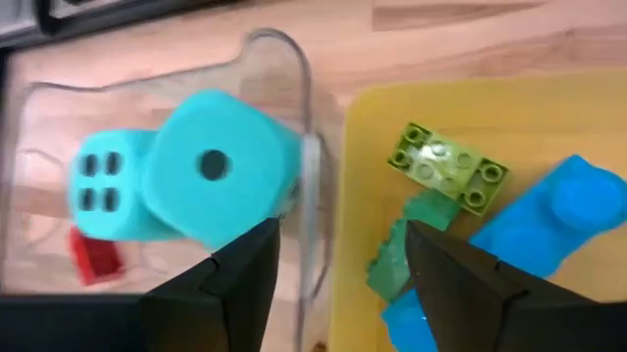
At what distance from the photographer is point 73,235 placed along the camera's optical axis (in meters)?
0.318

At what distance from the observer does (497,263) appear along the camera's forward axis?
0.238 ft

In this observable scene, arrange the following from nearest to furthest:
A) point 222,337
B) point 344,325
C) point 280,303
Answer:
1. point 222,337
2. point 344,325
3. point 280,303

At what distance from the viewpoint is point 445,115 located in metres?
0.209

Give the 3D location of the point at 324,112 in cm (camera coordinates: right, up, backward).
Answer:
(0.8, 5.0, -24.7)

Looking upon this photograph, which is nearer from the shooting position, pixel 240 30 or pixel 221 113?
pixel 221 113

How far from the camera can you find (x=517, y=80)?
0.193m

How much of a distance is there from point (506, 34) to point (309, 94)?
0.456 feet

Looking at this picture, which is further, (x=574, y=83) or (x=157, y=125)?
(x=157, y=125)

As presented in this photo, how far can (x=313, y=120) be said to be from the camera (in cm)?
25.1

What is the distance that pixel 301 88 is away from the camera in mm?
258

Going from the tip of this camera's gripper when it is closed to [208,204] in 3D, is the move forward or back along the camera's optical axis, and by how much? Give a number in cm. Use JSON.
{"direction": "forward", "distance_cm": 6.2}

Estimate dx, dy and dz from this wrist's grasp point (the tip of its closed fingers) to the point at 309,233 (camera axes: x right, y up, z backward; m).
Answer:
(-0.014, -0.025, -0.137)

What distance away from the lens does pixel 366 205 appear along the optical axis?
0.223 meters

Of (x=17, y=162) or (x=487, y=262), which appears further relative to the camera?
(x=17, y=162)

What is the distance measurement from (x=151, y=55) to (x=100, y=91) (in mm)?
91

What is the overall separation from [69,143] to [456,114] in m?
0.443

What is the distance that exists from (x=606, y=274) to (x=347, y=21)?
0.229m

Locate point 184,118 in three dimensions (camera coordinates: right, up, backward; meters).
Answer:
(-0.073, 0.033, -0.179)

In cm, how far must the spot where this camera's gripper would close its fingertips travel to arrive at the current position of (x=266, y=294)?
3.4

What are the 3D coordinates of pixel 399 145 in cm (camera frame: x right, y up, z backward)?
(5.3, 2.0, -20.0)

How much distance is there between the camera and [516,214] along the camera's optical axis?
0.149 meters

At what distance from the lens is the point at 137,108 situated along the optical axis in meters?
0.343

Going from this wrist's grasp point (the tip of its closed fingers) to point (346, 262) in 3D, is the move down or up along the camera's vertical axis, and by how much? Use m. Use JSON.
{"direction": "down", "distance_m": 0.041}

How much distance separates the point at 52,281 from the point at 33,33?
12.71 inches

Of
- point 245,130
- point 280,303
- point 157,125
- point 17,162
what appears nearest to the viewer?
point 245,130

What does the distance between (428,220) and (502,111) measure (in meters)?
0.086
